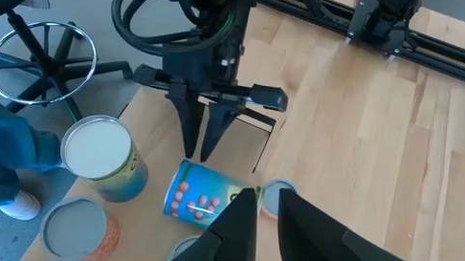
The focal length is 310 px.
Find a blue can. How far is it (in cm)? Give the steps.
Position in the image: (204, 189)
Edge pixels: (194, 223), (214, 171)
Apparent size = sqrt((214 - 194)^2 + (223 - 171)^2) = 56 px
True size: about 6.1 cm
Distance from the camera = focal length * true size / apparent size = 310 * 6.1 / 56 = 33.8 cm
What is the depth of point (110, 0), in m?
1.684
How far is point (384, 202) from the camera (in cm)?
56.9
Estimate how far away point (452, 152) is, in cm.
62.4
